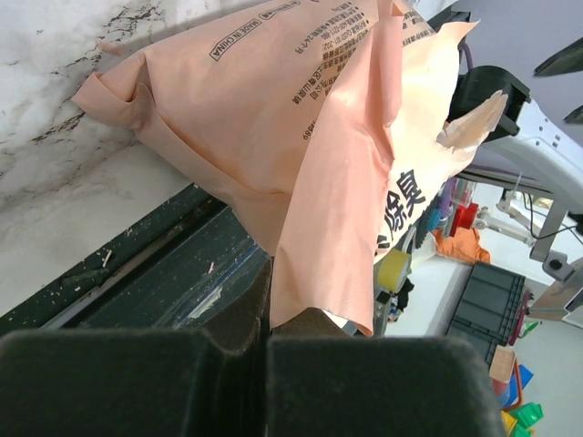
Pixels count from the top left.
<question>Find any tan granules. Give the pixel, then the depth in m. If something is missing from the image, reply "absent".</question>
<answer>absent</answer>
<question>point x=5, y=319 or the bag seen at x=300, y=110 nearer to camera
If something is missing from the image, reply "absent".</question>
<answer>The bag seen at x=300, y=110.</answer>
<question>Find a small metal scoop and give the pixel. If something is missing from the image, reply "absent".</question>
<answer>absent</answer>
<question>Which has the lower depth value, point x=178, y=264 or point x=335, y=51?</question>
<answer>Point x=335, y=51.</answer>
